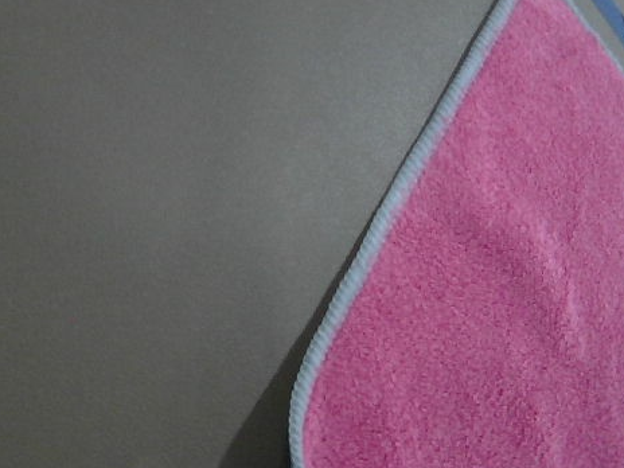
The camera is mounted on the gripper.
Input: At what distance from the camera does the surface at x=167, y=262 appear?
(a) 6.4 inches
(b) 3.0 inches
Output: a
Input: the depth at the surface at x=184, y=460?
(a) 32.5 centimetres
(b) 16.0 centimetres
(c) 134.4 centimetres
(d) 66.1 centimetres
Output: b
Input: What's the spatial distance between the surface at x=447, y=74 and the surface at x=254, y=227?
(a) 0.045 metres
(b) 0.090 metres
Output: b
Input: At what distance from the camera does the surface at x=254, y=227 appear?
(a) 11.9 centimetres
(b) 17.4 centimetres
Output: b
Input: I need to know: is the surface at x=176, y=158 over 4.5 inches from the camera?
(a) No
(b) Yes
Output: b
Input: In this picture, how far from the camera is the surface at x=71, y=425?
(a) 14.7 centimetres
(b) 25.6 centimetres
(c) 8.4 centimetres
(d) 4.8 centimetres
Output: a
